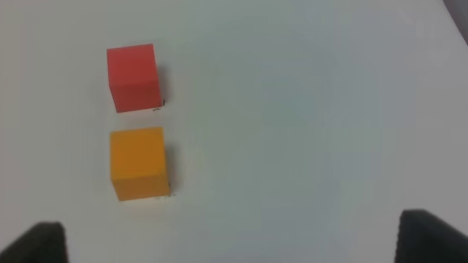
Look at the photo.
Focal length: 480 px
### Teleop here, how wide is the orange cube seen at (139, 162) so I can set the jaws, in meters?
0.04

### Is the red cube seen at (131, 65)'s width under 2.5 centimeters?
no

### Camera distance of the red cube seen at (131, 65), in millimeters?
403

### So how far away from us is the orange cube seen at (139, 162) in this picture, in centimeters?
35

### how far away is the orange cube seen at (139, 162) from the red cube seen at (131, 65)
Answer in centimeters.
9

